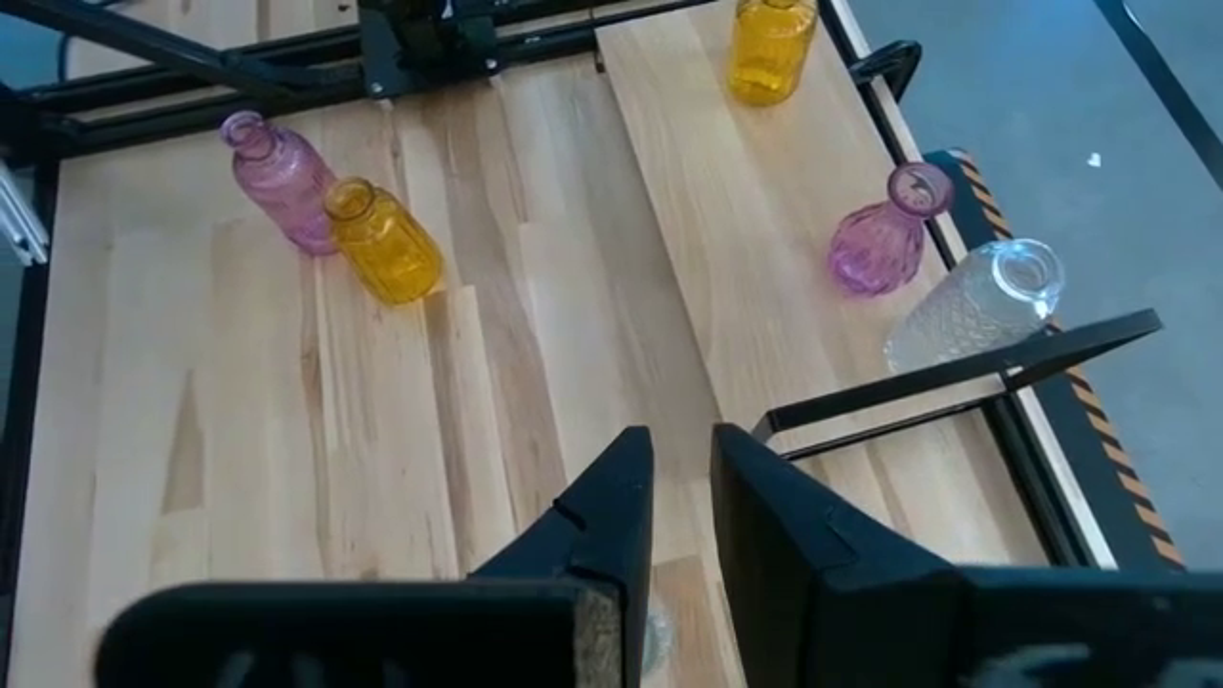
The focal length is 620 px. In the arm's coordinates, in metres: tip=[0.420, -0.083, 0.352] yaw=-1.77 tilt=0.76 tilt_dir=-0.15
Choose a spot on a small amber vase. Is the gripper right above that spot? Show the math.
Small amber vase: pixel (388, 247)
Going straight down, the gripper lands at: (663, 565)
Gap right in the image ~ -0.197 m
Gap up in the image ~ 0.215 m
Image right, in the arm's axes = (cos(yaw), sin(yaw)) = (cos(-1.77), sin(-1.77)) = (-0.198, -0.980)
Image up, in the arm's axes = (-sin(yaw), cos(yaw)) = (0.980, -0.198)
Move = gap right * image right + gap up * image up = -0.197 * (-0.198, -0.980) + 0.215 * (0.980, -0.198) = (0.250, 0.150) m
Goal = tip + move = (0.420, -0.083) + (0.250, 0.150) = (0.670, 0.067) m
Distance to move = sqrt(0.250**2 + 0.150**2) = 0.292 m
Lined up (within 0.02 m)? 0.292 >= 0.02, so no
